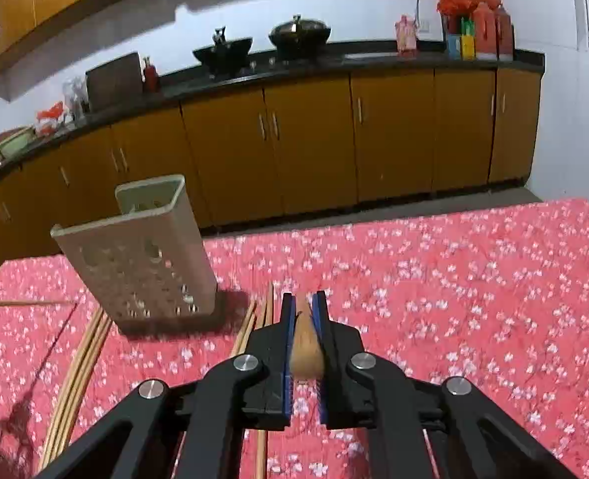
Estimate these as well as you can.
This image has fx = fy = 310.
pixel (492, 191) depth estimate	158 centimetres
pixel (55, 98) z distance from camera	154 centimetres
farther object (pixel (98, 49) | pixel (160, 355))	Pixel (98, 49)
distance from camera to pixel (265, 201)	152 centimetres
